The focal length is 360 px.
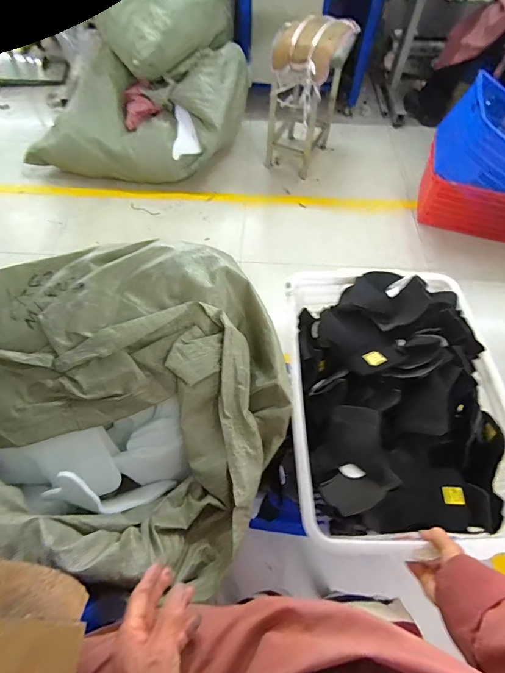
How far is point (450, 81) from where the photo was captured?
182.7 centimetres

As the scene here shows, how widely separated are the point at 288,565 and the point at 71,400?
2.294ft

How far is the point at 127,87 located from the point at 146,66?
258 millimetres

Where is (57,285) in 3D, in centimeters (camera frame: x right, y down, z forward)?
(-36.7, -9.6, 66.8)

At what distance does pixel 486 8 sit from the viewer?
146.3cm

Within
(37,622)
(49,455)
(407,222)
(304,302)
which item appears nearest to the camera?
(37,622)

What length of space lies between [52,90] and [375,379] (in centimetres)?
240.0

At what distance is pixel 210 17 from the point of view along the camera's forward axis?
1.51m

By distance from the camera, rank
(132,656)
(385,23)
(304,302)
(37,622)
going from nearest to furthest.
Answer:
(132,656) → (37,622) → (304,302) → (385,23)

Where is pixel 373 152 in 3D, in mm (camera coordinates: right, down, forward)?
(611, -931, 1796)

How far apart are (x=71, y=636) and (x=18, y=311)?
52.2 cm

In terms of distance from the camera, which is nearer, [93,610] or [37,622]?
[37,622]

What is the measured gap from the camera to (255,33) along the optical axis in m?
1.78

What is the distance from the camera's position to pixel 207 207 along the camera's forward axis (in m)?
1.62

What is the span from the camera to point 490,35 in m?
1.51

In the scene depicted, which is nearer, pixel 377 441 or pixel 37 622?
pixel 37 622

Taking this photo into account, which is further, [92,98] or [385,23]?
[385,23]

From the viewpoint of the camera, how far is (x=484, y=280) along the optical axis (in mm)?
1456

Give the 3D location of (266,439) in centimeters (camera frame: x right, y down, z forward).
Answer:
(2.6, 19.2, 66.6)

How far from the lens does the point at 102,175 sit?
1617 mm

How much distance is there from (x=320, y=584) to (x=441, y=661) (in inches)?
26.93

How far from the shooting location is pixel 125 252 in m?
0.70

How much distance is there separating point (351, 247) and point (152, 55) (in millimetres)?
1121
